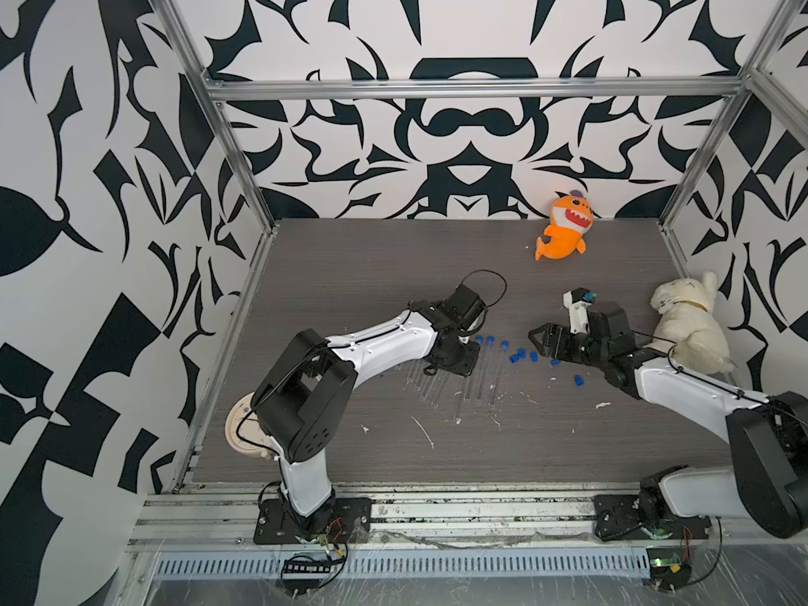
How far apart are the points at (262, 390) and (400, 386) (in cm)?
45.1
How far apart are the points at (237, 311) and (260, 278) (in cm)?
10.2
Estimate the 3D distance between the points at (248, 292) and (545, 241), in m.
0.817
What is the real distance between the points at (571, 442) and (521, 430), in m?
0.101
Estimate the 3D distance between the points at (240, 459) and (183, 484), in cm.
11.9
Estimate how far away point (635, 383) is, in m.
0.646
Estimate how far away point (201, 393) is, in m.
0.956
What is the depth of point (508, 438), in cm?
85.1
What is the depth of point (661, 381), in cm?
59.9
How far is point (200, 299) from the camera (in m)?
0.963
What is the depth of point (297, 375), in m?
0.531
